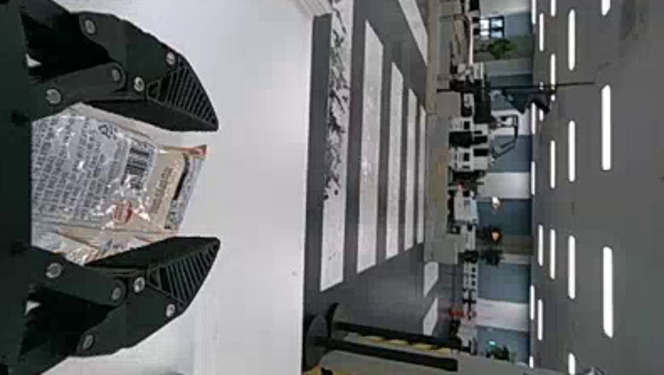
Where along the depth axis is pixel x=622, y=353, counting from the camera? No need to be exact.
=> 15 ft.
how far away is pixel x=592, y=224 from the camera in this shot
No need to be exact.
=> 20 ft.
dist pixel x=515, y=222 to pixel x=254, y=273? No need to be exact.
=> 48 ft.
